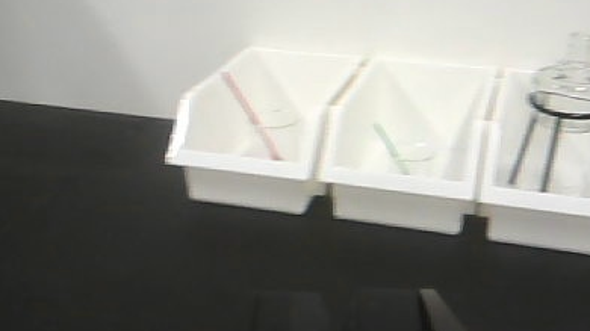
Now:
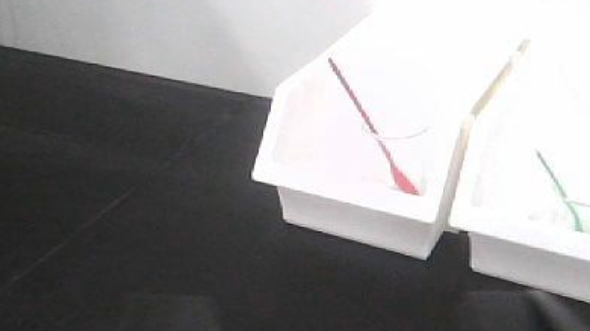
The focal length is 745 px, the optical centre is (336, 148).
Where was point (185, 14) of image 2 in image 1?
[90, 52]
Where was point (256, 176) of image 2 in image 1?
[169, 161]
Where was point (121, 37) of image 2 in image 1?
[31, 75]
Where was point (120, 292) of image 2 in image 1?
[66, 251]
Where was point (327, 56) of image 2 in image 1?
[223, 71]
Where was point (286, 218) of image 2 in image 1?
[191, 196]
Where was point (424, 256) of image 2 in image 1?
[299, 212]
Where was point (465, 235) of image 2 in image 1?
[329, 190]
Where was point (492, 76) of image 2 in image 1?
[341, 81]
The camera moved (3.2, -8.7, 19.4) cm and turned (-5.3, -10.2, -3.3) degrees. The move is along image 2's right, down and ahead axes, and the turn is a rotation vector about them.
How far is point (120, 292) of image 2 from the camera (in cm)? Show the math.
Same point in image 1: (66, 251)
Lens distortion: small
Without the rotation = (66, 251) rotated by (5.3, 10.2, 3.3) degrees = (207, 167)
Shift in y = 167 - 292 = -125 px
Pixels from centre = 167 - 148 = 19 px
Depth = (focal length × move down - pixels from centre × move ahead) / shift = (745 × (-8.7) - 19 × 19.4) / (-125) = (-6481.5 - 368.6) / (-125) = -6850.1 / (-125) = 54.8 cm
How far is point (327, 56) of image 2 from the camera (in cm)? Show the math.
Same point in image 1: (223, 71)
Lens distortion: small
Without the rotation = (223, 71) rotated by (5.3, 10.2, 3.3) degrees = (362, -1)
Shift in y = -1 - 56 = -57 px
Pixels from centre = -1 - 148 = -149 px
Depth = (focal length × move down - pixels from centre × move ahead) / shift = (745 × (-8.7) - (-149) × 19.4) / (-57) = (-6481.5 - (-2890.6)) / (-57) = -3590.9 / (-57) = 63.0 cm
